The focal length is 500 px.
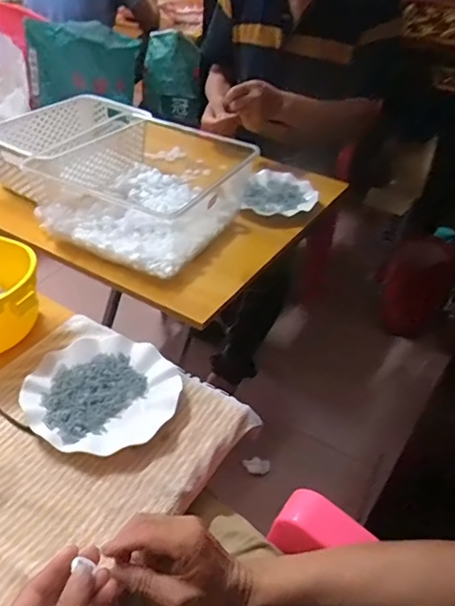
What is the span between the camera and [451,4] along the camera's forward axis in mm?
1369

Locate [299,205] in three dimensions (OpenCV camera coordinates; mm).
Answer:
(138, -186, 1000)

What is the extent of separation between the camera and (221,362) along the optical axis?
1180 mm

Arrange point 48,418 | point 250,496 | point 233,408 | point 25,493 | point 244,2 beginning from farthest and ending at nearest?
point 244,2
point 250,496
point 233,408
point 48,418
point 25,493

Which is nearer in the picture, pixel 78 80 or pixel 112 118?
pixel 112 118

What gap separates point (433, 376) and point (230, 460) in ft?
2.136

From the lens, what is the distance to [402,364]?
1.462m

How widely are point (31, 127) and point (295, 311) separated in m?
0.858

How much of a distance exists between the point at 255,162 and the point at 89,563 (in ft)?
3.148

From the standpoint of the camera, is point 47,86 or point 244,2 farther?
point 47,86

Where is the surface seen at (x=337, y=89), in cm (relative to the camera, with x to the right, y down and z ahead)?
(26.1, -50.8, 126.7)

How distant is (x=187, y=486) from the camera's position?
20.75 inches

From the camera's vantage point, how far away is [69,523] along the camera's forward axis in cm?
48.2

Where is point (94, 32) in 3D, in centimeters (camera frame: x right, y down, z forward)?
(-40.9, -82.5, 158.0)

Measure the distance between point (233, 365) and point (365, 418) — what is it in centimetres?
54.5

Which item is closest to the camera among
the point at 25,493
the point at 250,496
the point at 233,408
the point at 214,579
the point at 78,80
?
the point at 214,579

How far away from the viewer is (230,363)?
117.8 centimetres

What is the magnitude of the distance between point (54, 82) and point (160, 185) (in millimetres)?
963

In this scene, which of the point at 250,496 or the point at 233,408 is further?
the point at 250,496

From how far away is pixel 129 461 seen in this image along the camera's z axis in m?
0.532

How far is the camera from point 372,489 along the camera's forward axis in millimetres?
1106

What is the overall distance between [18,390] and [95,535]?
21.4cm

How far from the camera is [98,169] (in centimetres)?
98.3
